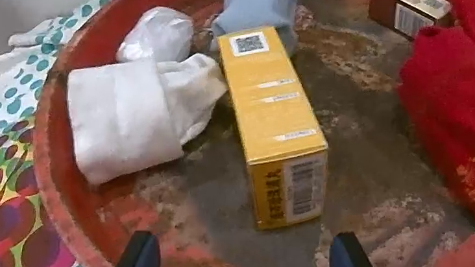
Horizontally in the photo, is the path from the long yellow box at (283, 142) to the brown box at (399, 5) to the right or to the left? right
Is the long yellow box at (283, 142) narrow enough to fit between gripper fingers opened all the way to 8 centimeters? Yes
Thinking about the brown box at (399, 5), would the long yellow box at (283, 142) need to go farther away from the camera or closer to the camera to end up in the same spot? farther
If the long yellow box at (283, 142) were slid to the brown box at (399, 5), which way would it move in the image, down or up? up
